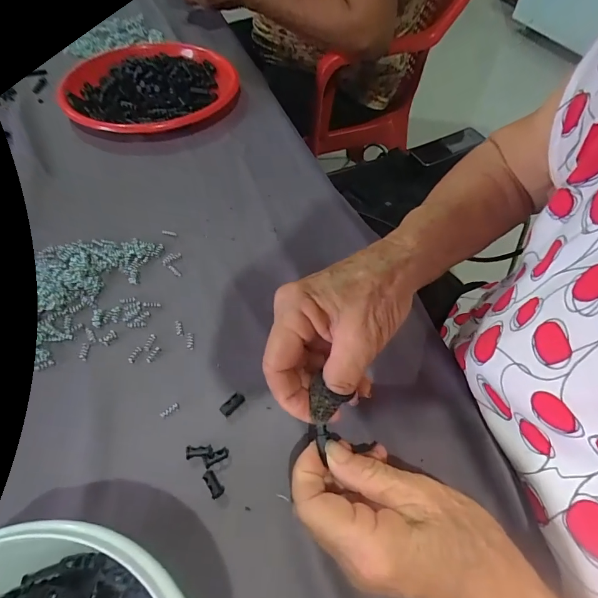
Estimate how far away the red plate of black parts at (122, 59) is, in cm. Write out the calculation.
Opposite edges: (56, 97), (240, 81)
Actual size ≈ 24.5 cm
Apparent size = √((240 - 56)² + (97 - 81)²) = 185 px
Focal length ≈ 380 px
Depth = focal length · actual size / apparent size = 380 · 24.5 / 185 = 50.3 cm
